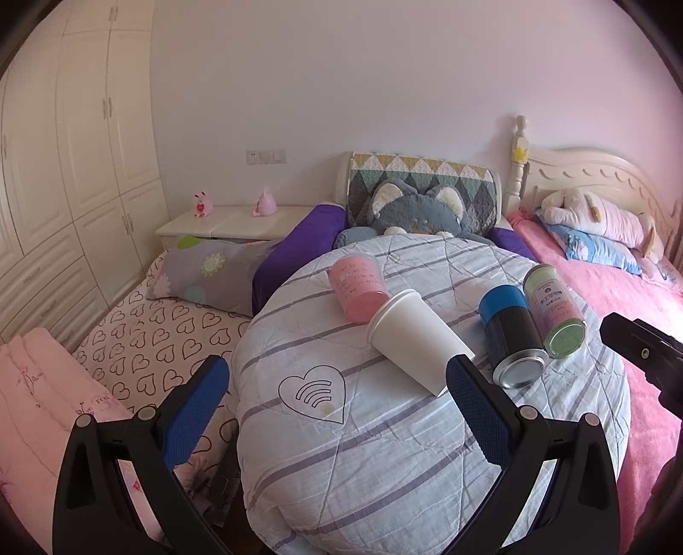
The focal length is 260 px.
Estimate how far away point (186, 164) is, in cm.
145.0
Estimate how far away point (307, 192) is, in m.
1.380
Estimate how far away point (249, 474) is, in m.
0.180
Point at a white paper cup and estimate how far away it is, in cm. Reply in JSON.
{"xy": [404, 330], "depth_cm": 23.1}
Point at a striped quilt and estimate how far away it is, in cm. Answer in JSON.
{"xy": [354, 461], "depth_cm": 17.6}
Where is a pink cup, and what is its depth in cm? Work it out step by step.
Location: (357, 280)
Endpoints: (336, 298), (382, 278)
Size in the image = sqrt((382 - 336)^2 + (298 - 278)^2) = 50 px
True size: about 5.9 cm
Distance = focal length * true size / size in the image = 260 * 5.9 / 50 = 30.7 cm
